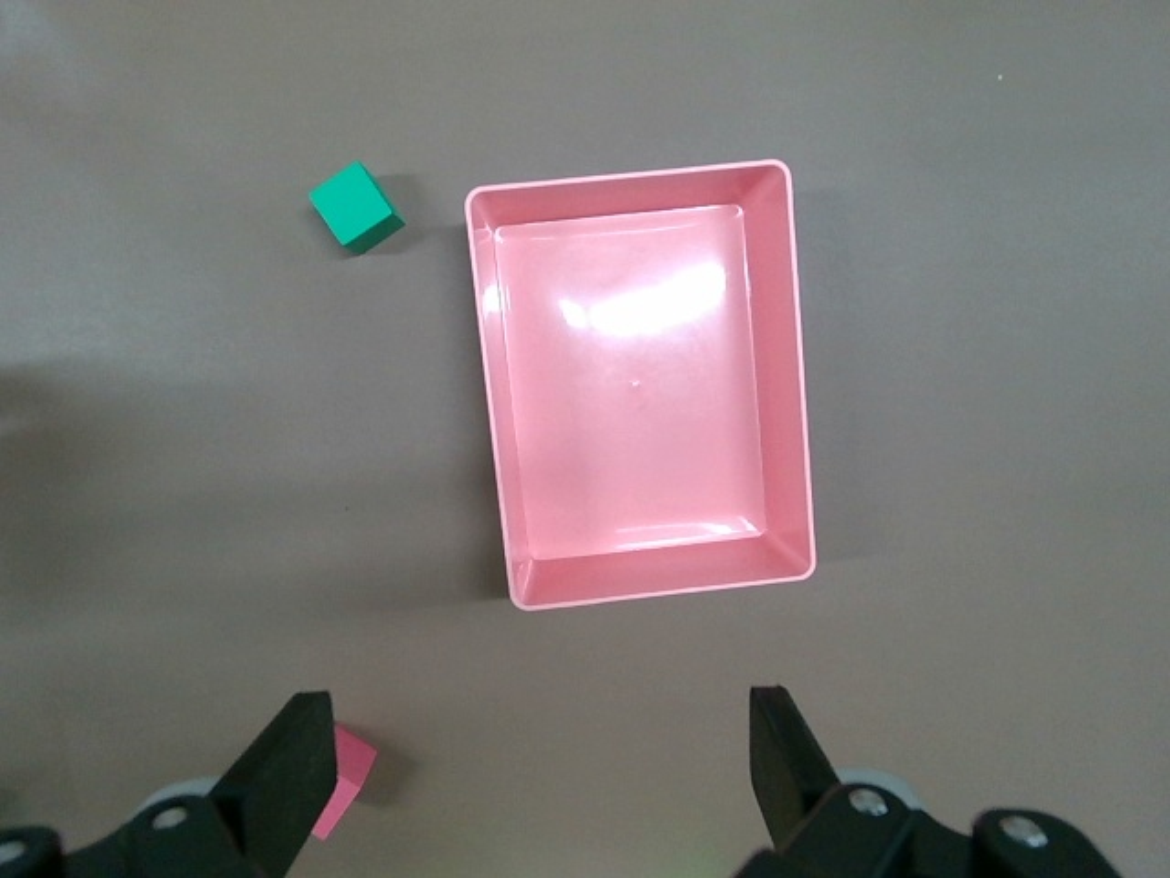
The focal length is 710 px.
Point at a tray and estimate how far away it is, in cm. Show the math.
Position in the image: (787, 366)
Opposite edges: (626, 176), (667, 593)
Apparent size = sqrt((667 - 626)^2 + (593 - 176)^2) = 419 px
Real size ≈ 32.7 cm
Depth = focal length * real size / apparent size = 710 * 32.7 / 419 = 55.4 cm
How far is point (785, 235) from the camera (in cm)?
53.8
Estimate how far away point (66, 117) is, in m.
0.58
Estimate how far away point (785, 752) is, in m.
0.12
